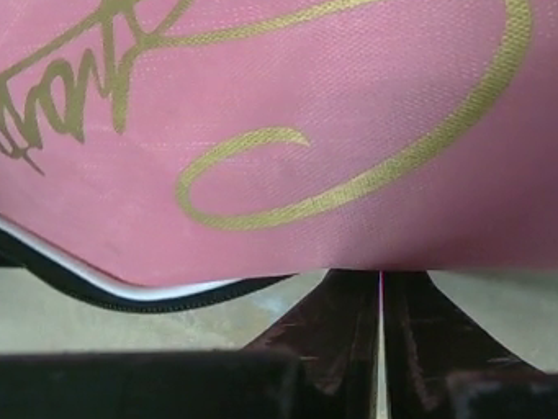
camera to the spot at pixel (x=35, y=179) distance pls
Estimated at 15.9 cm.
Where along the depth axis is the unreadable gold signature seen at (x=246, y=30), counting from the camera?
The camera is 9.9 cm from the unreadable gold signature seen at (x=246, y=30).
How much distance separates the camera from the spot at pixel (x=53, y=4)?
Estimated at 12.0 cm.
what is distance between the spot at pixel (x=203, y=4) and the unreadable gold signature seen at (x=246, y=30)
About 0.8 cm.
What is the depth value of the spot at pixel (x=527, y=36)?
It's roughly 8.1 cm from the lens.
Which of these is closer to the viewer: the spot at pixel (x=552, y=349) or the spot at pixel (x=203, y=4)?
The spot at pixel (x=203, y=4), I think.
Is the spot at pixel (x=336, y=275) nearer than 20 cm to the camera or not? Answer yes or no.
yes
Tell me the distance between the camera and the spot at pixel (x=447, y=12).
8.3 cm from the camera.
